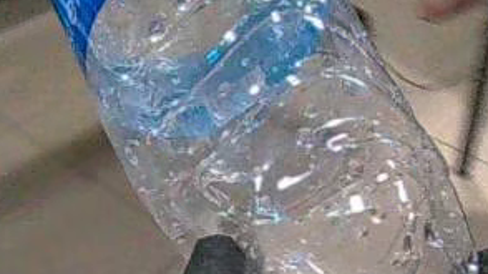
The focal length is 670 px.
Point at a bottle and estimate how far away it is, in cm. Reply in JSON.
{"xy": [261, 127], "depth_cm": 10.7}
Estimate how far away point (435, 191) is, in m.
0.11
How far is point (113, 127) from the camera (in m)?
0.12
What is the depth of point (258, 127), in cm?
10.7
